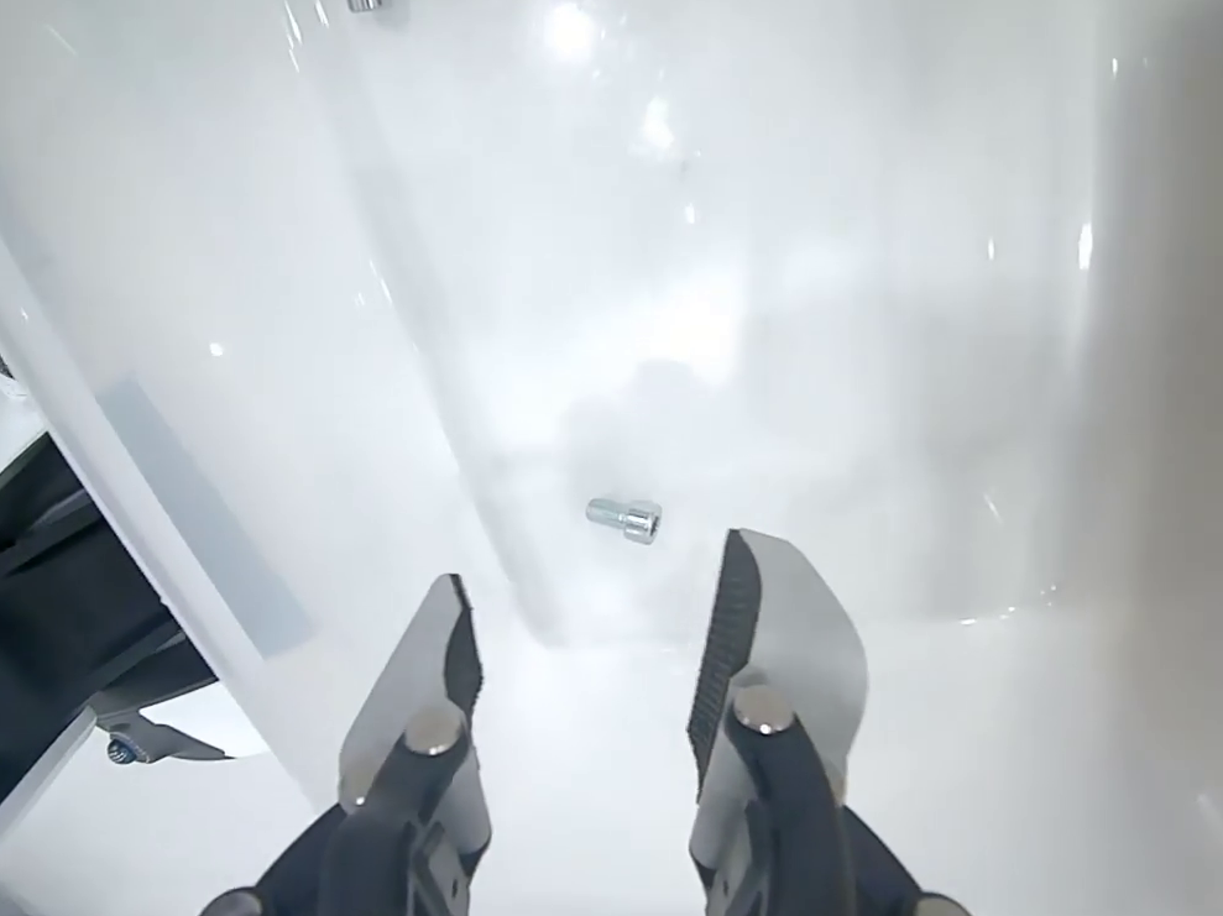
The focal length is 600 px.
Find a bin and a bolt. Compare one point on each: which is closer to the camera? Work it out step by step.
Bin: at (1201, 519), depth ≈ 15.3 cm
Bolt: at (627, 514), depth ≈ 19.3 cm
Comparison: 15.3 < 19.3
Closer: bin
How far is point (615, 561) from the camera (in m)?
0.205
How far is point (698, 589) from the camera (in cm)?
20.3
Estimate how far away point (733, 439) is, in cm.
17.4
